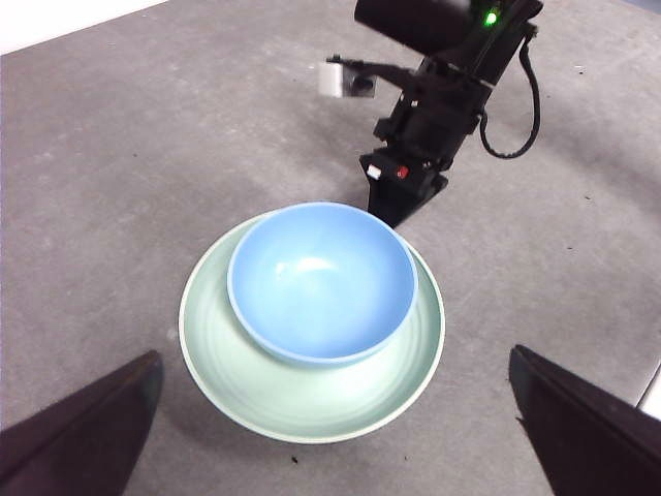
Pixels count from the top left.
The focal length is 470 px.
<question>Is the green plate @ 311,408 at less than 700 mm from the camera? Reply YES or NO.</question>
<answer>YES.</answer>
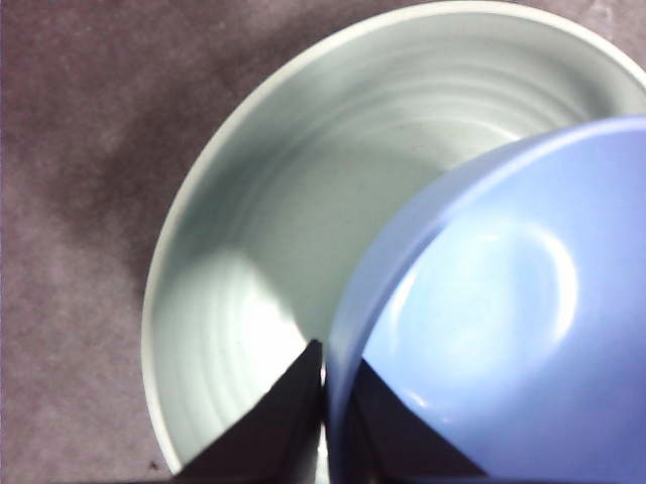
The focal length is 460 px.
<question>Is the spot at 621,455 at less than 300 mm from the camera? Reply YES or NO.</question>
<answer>YES.</answer>
